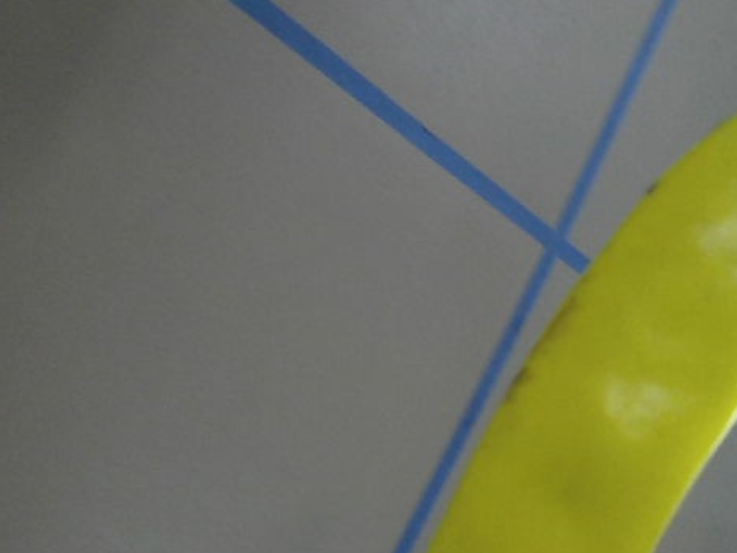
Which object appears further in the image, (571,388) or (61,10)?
(61,10)

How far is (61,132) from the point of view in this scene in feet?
0.889

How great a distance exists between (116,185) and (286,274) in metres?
0.076

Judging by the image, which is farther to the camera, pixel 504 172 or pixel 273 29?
pixel 504 172

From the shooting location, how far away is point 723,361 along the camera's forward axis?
0.114m

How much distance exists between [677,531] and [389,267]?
0.953 ft

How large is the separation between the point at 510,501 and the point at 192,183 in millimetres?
212

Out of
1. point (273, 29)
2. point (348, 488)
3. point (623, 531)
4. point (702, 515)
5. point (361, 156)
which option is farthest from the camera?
point (702, 515)

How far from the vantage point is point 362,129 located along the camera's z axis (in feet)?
1.059

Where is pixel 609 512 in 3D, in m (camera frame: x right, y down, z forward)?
(0.038, 0.038, 0.114)

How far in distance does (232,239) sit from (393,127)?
0.285 feet

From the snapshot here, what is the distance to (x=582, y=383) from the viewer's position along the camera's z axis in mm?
118

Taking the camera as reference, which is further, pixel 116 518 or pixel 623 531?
pixel 116 518

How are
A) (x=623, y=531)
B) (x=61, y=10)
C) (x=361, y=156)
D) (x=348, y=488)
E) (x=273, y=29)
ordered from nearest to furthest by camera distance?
(x=623, y=531) → (x=61, y=10) → (x=273, y=29) → (x=361, y=156) → (x=348, y=488)

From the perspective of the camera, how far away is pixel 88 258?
0.281 metres

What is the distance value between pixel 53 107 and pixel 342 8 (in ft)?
0.392

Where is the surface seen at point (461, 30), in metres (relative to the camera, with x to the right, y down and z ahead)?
(0.042, -0.111, 0.337)

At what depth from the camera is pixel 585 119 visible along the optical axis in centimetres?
37.8

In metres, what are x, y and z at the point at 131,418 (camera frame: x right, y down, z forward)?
(-0.094, 0.057, 0.297)

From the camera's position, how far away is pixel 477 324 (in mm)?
368

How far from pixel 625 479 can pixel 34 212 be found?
0.230 m

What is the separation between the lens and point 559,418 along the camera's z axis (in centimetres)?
11.8

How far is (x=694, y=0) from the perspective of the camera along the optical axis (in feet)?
1.312
